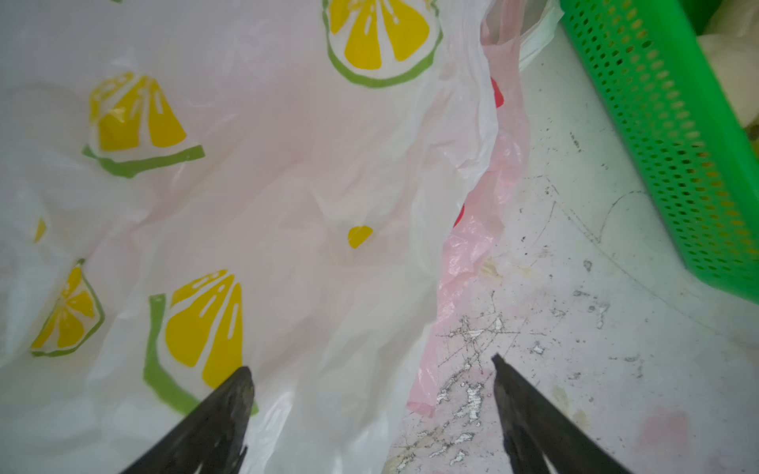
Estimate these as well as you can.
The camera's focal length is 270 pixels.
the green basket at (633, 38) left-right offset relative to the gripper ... 17.6 centimeters to the right.
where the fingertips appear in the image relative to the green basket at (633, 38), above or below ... Below.
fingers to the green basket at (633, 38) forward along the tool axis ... 15.2 centimeters.
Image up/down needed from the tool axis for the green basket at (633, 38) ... Up.
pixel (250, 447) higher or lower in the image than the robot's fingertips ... Lower.
